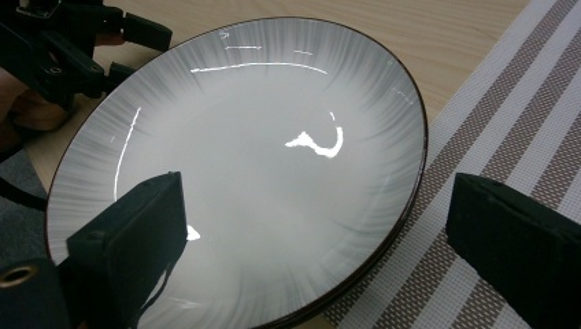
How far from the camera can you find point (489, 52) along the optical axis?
20.4cm

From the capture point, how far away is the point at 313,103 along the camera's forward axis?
7.75 inches

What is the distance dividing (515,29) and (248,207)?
0.23m

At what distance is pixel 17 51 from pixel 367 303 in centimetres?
25.4

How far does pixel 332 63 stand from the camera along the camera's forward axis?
0.634 feet

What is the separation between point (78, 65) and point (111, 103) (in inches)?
1.26

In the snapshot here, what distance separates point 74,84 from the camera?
0.659ft

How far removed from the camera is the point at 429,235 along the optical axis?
145mm

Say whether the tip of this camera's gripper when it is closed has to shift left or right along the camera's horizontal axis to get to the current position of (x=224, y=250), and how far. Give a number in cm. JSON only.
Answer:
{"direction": "left", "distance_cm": 4.4}

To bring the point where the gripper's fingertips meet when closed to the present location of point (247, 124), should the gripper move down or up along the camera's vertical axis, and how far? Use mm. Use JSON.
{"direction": "up", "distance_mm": 34}

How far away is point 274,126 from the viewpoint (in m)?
0.20

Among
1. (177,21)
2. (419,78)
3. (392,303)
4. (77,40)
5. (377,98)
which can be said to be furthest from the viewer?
(177,21)

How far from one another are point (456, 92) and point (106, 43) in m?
0.29

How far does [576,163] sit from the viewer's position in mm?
149

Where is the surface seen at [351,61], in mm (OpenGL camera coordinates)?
(38, 64, -184)

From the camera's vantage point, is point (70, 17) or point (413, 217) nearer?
point (413, 217)

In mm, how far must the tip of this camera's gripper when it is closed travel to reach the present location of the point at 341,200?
55

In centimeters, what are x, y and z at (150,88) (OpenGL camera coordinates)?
(-9.9, 5.3, -20.9)

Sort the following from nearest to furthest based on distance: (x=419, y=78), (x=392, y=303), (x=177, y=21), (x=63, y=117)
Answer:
(x=392, y=303)
(x=419, y=78)
(x=63, y=117)
(x=177, y=21)

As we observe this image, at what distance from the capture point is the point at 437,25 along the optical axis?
0.763ft

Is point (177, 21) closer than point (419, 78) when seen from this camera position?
No

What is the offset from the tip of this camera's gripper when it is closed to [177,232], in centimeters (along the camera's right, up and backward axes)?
(-4.0, -1.2, 2.9)

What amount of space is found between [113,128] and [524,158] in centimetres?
24.6

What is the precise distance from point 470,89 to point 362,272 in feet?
0.49

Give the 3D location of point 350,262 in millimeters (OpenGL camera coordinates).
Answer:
(26, -43, -131)

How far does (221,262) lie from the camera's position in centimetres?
15.7

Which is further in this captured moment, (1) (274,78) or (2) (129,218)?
(1) (274,78)
